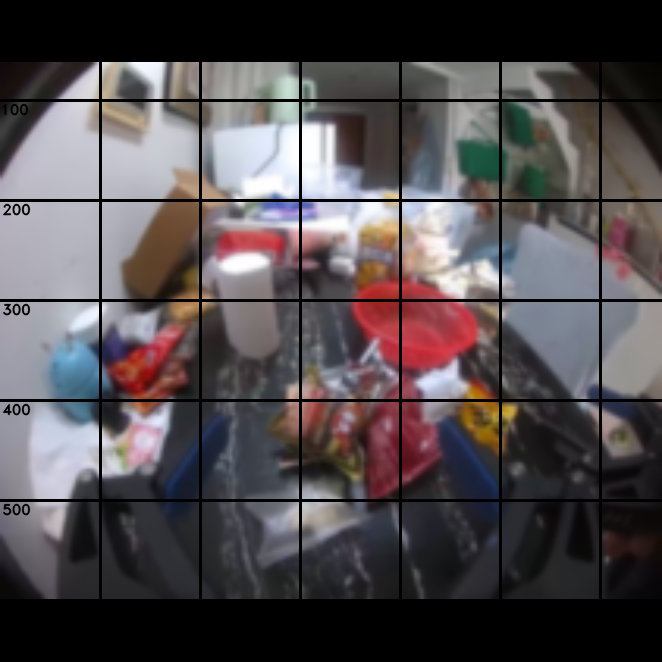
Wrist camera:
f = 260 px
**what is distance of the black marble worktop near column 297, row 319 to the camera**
42cm

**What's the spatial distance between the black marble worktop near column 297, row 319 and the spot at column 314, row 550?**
34cm

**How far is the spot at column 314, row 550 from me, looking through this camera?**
16cm

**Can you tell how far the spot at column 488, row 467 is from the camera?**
6cm

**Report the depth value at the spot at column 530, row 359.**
35cm

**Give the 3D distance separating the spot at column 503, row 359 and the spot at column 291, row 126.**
106cm

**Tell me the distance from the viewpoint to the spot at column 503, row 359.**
34cm

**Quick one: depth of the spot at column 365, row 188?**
330cm

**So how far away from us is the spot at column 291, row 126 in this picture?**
73cm

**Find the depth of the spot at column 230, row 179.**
82cm

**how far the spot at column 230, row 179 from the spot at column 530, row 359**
113cm

